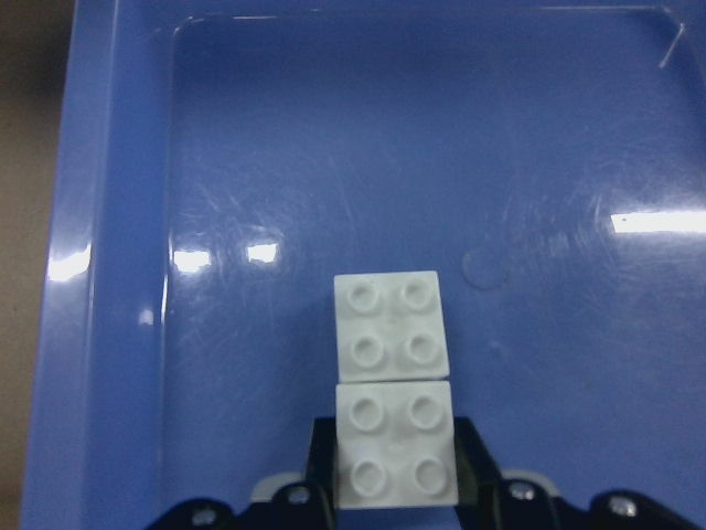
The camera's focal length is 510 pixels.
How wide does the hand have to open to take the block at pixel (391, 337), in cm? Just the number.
3.2
